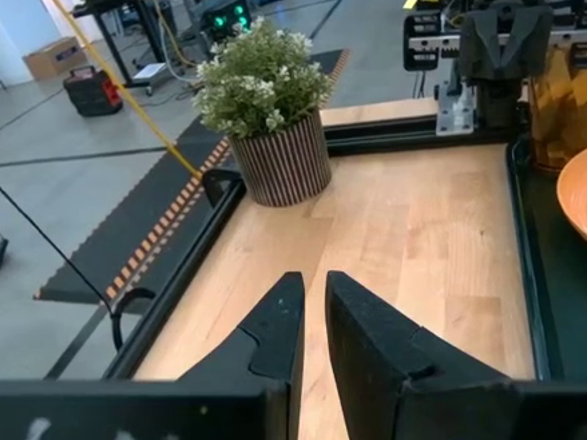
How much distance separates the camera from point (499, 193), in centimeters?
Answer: 52.3 cm
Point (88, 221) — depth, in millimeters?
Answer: 2569 mm
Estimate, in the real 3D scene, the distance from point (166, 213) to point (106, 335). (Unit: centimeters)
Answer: 78.2 cm
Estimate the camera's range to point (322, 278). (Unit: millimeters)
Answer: 487 mm
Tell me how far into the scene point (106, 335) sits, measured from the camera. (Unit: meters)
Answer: 1.758 m
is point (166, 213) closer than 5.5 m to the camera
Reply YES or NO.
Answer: YES
